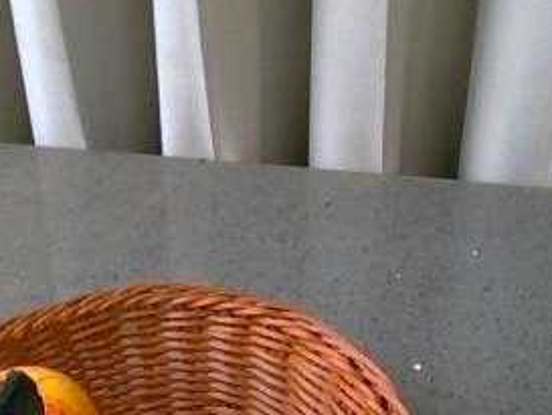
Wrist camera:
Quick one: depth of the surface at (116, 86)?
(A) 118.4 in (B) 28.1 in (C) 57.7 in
B
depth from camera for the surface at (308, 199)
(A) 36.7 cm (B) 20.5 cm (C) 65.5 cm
C
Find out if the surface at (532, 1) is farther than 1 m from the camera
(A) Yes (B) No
B
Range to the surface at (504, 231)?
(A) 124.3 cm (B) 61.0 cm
B
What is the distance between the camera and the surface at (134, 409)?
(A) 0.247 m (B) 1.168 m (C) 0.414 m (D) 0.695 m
C
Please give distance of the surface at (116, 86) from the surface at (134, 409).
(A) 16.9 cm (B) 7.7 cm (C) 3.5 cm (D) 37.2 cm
D
